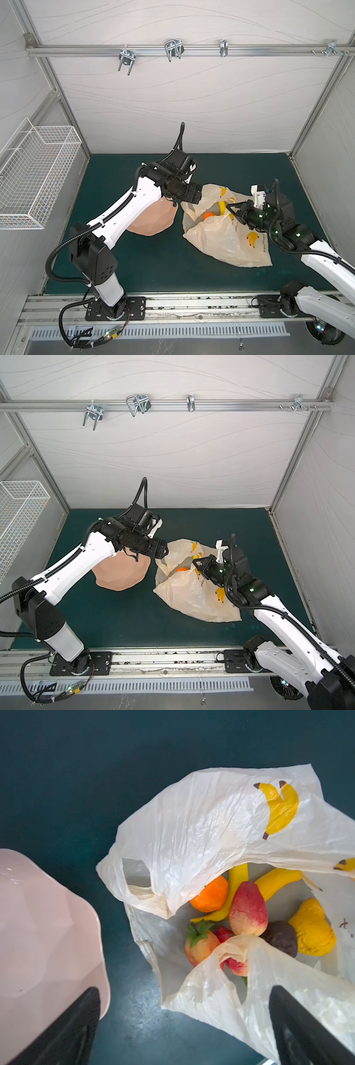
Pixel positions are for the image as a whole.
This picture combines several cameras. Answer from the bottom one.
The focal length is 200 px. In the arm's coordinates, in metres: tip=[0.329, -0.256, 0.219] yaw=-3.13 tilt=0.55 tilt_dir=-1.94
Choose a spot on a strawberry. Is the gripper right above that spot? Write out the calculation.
Strawberry: at (200, 944)
Spot straight below the gripper: (151, 932)
Offset right in the picture ~ 0.061 m
Offset up in the picture ~ -0.013 m
Picture right, in the arm's axes = (cos(yaw), sin(yaw)) = (cos(-3.13), sin(-3.13)) = (-1.000, -0.012)
Picture up, in the arm's axes = (-sin(yaw), cos(yaw)) = (0.012, -1.000)
Move = offset right * picture right + offset up * picture up = 0.061 * (-1.000, -0.012) + (-0.013) * (0.012, -1.000) = (-0.061, 0.012) m
Goal = tip + move = (0.329, -0.256) + (-0.061, 0.012) = (0.268, -0.244) m
Distance to move = sqrt((-0.061)**2 + 0.012**2) = 0.062 m
Lined up (within 0.02 m)? 0.062 >= 0.02, so no
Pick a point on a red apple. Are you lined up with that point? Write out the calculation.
Red apple: at (247, 909)
Spot straight below the gripper: (151, 932)
Offset right in the picture ~ 0.122 m
Offset up in the picture ~ 0.032 m
Picture right, in the arm's axes = (cos(yaw), sin(yaw)) = (cos(-3.13), sin(-3.13)) = (-1.000, -0.012)
Picture up, in the arm's axes = (-sin(yaw), cos(yaw)) = (0.012, -1.000)
Move = offset right * picture right + offset up * picture up = 0.122 * (-1.000, -0.012) + 0.032 * (0.012, -1.000) = (-0.122, -0.033) m
Goal = tip + move = (0.329, -0.256) + (-0.122, -0.033) = (0.207, -0.289) m
Distance to move = sqrt((-0.122)**2 + (-0.033)**2) = 0.126 m
Lined up (within 0.02 m)? 0.126 >= 0.02, so no
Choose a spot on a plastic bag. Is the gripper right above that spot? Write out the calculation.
Plastic bag: at (211, 826)
Spot straight below the gripper: (151, 932)
Offset right in the picture ~ 0.045 m
Offset up in the picture ~ 0.108 m
Picture right, in the arm's axes = (cos(yaw), sin(yaw)) = (cos(-3.13), sin(-3.13)) = (-1.000, -0.012)
Picture up, in the arm's axes = (-sin(yaw), cos(yaw)) = (0.012, -1.000)
Move = offset right * picture right + offset up * picture up = 0.045 * (-1.000, -0.012) + 0.108 * (0.012, -1.000) = (-0.044, -0.109) m
Goal = tip + move = (0.329, -0.256) + (-0.044, -0.109) = (0.285, -0.365) m
Distance to move = sqrt((-0.044)**2 + (-0.109)**2) = 0.118 m
Lined up (within 0.02 m)? 0.118 >= 0.02, so no
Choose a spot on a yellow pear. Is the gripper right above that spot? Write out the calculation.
Yellow pear: at (313, 929)
Spot straight below the gripper: (151, 932)
Offset right in the picture ~ 0.233 m
Offset up in the picture ~ 0.001 m
Picture right, in the arm's axes = (cos(yaw), sin(yaw)) = (cos(-3.13), sin(-3.13)) = (-1.000, -0.012)
Picture up, in the arm's axes = (-sin(yaw), cos(yaw)) = (0.012, -1.000)
Move = offset right * picture right + offset up * picture up = 0.233 * (-1.000, -0.012) + 0.001 * (0.012, -1.000) = (-0.233, -0.004) m
Goal = tip + move = (0.329, -0.256) + (-0.233, -0.004) = (0.096, -0.260) m
Distance to move = sqrt((-0.233)**2 + (-0.004)**2) = 0.233 m
Lined up (within 0.02 m)? 0.233 >= 0.02, so no
